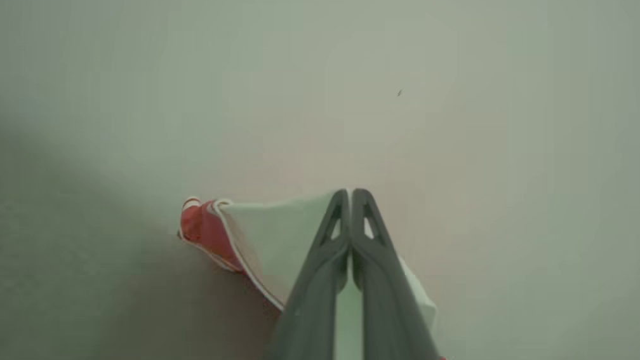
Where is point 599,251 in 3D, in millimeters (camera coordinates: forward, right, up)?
(512, 523, -133)

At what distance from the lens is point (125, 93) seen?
38.2cm

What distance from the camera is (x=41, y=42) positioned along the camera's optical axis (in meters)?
0.359

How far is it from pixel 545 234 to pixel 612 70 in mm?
278

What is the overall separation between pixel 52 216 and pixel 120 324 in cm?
9.6

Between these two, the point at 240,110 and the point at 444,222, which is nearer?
the point at 240,110

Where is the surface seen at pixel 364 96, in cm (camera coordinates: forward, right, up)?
(40.5, 6.0, 11.0)

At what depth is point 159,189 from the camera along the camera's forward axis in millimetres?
418

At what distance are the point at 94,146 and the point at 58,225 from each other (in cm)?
21.6

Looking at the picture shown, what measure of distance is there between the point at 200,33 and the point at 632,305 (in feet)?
2.978

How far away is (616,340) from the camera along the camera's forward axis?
0.565 m

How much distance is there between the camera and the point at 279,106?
0.400m

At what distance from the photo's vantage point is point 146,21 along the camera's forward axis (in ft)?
1.188

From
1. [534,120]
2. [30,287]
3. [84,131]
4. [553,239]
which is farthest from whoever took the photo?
[553,239]

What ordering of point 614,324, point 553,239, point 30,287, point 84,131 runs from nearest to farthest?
point 30,287
point 84,131
point 553,239
point 614,324

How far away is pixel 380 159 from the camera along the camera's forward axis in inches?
16.96

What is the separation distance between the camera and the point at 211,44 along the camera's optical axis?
37.4 centimetres

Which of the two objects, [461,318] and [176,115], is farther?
[461,318]

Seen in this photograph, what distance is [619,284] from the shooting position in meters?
0.532

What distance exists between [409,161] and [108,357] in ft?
1.260

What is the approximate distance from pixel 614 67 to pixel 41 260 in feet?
2.254

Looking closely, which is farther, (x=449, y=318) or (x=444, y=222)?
(x=449, y=318)

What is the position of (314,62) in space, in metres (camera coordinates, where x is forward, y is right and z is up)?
(0.389, -0.005, 0.146)
